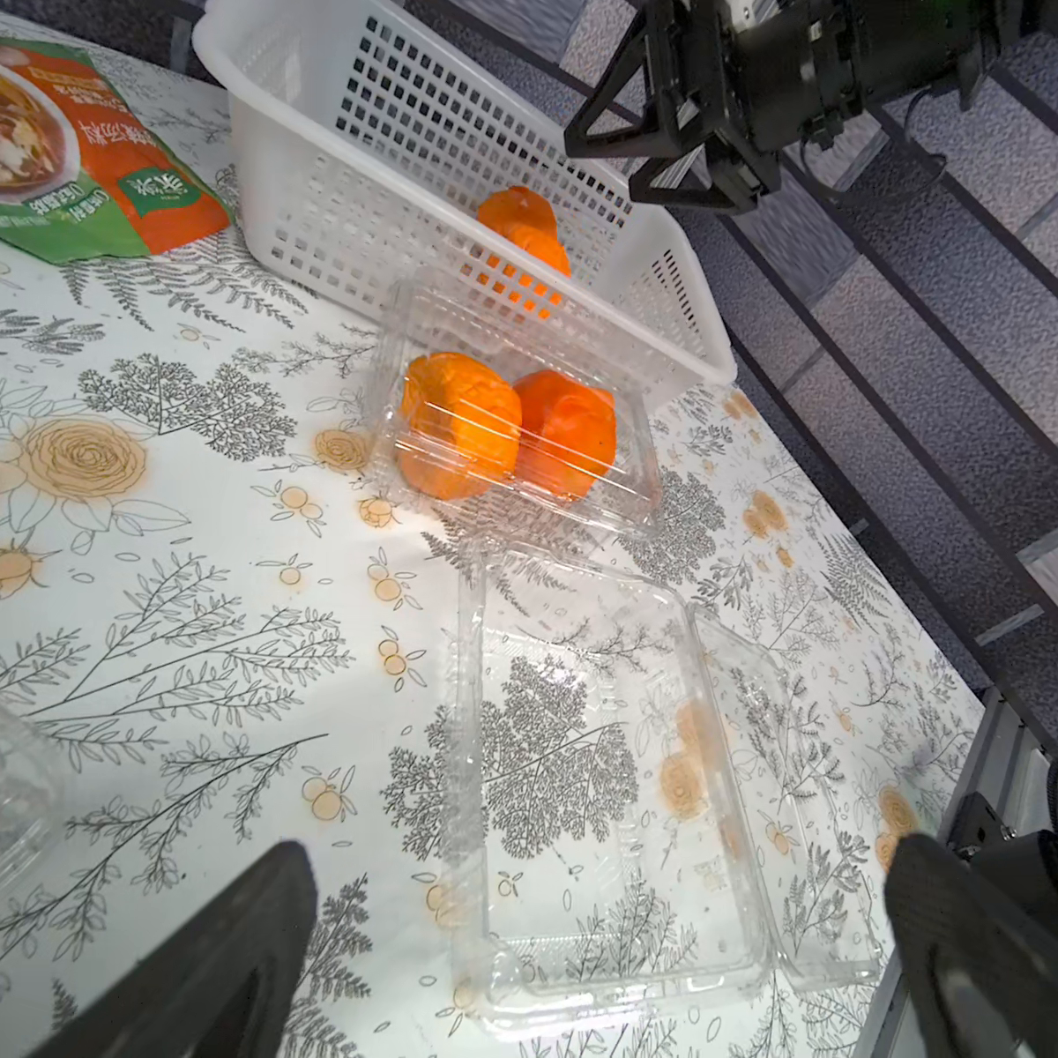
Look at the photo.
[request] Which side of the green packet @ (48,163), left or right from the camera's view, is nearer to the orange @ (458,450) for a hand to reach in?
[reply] right
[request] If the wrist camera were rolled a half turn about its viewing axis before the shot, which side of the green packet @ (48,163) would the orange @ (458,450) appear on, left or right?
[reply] left
